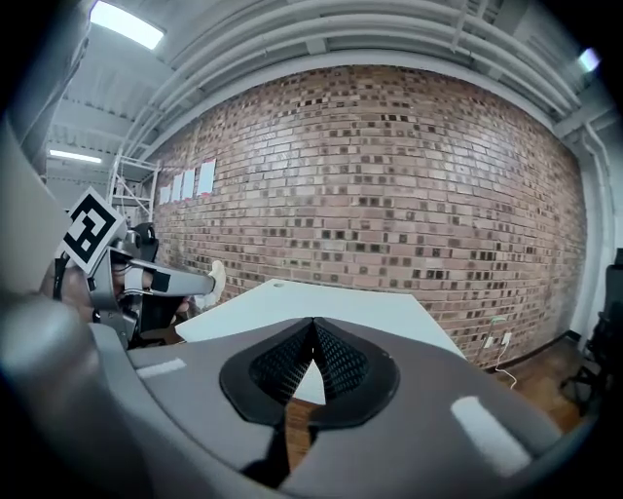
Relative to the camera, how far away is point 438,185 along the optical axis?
611 millimetres

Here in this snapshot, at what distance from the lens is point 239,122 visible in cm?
91.8

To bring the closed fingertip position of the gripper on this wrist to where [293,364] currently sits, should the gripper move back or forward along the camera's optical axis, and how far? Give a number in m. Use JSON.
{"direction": "back", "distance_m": 0.027}

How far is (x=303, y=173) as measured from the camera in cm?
80.4

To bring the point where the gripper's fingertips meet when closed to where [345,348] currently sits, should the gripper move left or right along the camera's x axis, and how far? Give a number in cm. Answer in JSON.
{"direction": "right", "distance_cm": 2.4}

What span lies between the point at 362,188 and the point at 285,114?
77.1 centimetres

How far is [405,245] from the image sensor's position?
685mm

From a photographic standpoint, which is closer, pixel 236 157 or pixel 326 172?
pixel 326 172

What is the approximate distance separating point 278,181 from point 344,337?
0.925m

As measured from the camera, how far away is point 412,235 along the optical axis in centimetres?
67.2

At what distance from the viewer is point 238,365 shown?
0.049 meters

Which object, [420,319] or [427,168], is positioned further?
[427,168]

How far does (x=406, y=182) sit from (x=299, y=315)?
2.654 feet

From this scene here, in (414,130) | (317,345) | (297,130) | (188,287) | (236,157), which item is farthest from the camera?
(236,157)

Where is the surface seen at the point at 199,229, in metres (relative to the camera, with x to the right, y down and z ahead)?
(-0.985, -0.149, 1.073)

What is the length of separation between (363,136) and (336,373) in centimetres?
97.9

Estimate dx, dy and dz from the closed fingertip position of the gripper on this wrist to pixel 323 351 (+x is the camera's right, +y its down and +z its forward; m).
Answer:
(0.014, 0.018, -0.019)

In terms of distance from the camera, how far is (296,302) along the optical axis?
587 millimetres

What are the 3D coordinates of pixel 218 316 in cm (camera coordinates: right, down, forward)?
(-32.2, 23.6, 42.0)

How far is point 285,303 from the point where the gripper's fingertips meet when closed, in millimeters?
511

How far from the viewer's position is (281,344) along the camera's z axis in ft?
0.233

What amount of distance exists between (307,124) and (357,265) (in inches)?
36.44

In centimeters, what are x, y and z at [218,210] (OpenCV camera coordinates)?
(-72.9, -28.2, 99.6)

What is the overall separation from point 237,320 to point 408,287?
803mm

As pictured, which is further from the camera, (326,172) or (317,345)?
(326,172)

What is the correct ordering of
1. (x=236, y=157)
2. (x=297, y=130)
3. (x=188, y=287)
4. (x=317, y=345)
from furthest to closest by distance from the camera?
(x=236, y=157) → (x=297, y=130) → (x=188, y=287) → (x=317, y=345)

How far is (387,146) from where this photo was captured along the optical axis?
0.668m
